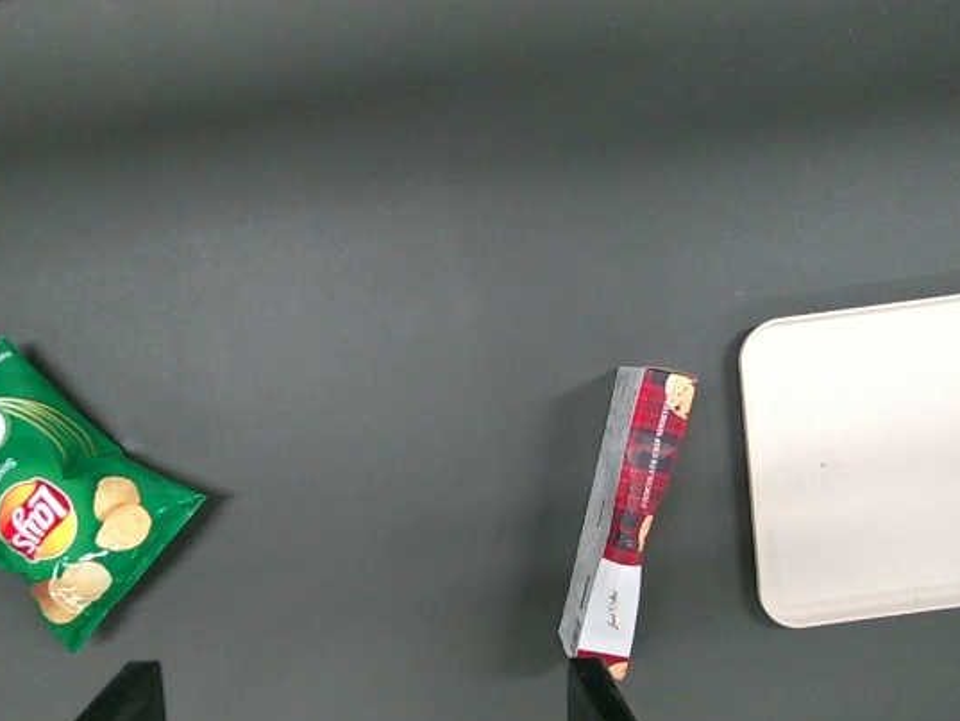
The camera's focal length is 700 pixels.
How far forward of the tool tip is the red cookie box located at (635, 510), along the tool axis? No need to be exact.
33 cm
Which side of the fingers is the red cookie box located at (635, 510) on, and how far over? No need to be exact.
right by 18 cm
